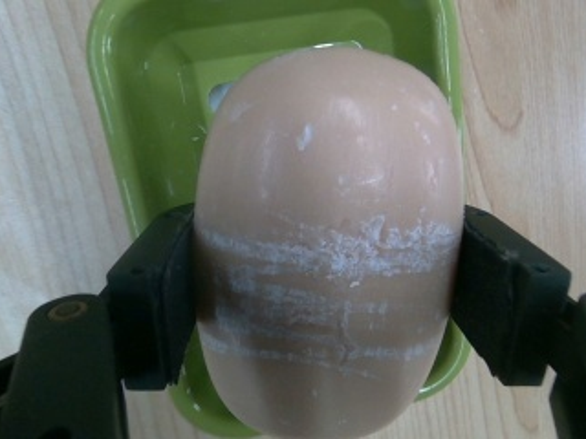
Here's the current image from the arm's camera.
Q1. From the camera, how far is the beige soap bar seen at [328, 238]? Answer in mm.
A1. roughly 62 mm

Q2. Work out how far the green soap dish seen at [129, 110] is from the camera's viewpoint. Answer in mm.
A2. roughly 96 mm

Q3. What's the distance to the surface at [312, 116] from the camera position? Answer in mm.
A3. roughly 62 mm

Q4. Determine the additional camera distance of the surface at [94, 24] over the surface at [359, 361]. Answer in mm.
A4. roughly 22 mm

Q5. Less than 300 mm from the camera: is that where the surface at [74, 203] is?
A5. yes

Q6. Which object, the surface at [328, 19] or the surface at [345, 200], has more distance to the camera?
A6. the surface at [328, 19]

